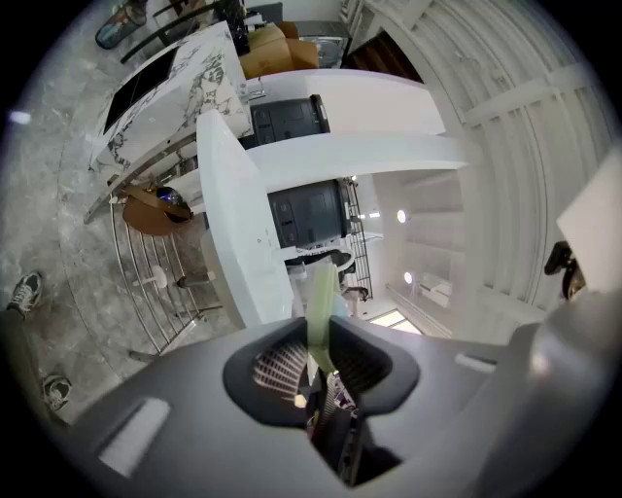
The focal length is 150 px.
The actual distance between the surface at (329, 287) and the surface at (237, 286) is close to 25.7 centimeters.
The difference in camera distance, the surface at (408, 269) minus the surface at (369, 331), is 572.8 centimeters.
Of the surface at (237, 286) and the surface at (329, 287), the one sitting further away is the surface at (237, 286).
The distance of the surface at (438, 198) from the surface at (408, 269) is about 321.6 centimeters.
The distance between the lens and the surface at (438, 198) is 402.3 centimeters.
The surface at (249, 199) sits 57.4 centimeters from the camera.
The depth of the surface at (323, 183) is 100.4 centimeters.
